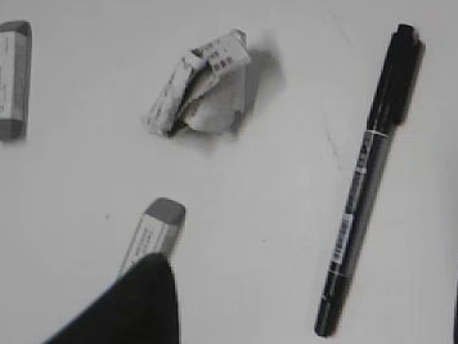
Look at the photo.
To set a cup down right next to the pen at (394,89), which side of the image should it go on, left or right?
right
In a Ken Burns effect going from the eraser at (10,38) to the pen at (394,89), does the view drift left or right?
right
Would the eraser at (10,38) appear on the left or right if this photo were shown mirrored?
right
